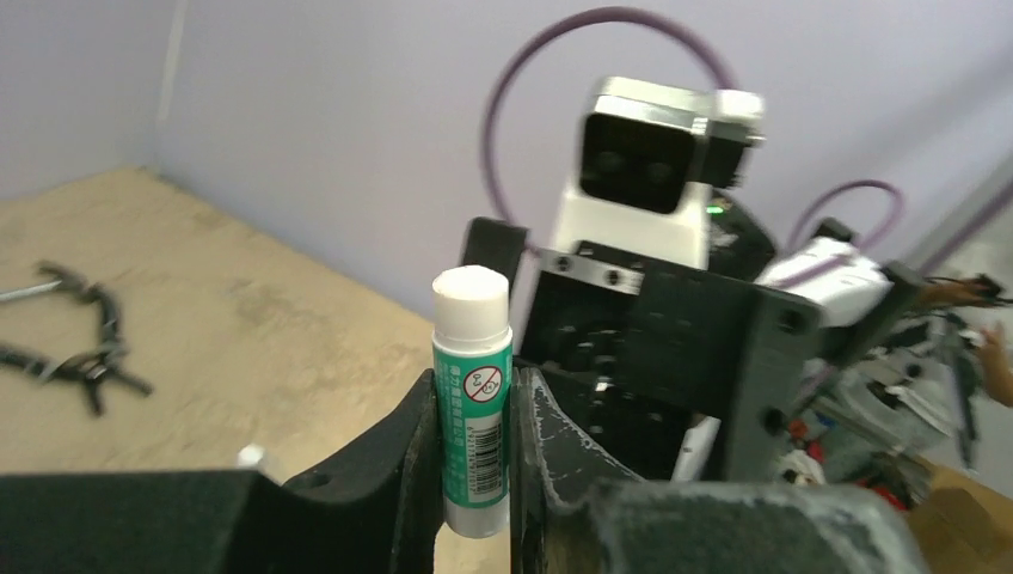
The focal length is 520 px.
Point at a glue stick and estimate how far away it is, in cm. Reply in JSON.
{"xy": [473, 335], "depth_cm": 11.7}
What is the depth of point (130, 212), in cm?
67.2
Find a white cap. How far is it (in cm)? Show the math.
Location: (470, 287)
Edges: (470, 266), (470, 342)
Size in pixels = 342 - 266 = 76 px
Actual size ≈ 1.8 cm
Depth = focal length × actual size / size in pixels = 520 × 1.8 / 76 = 12.3 cm
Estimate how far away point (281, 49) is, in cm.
69.8
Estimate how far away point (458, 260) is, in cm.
79.7
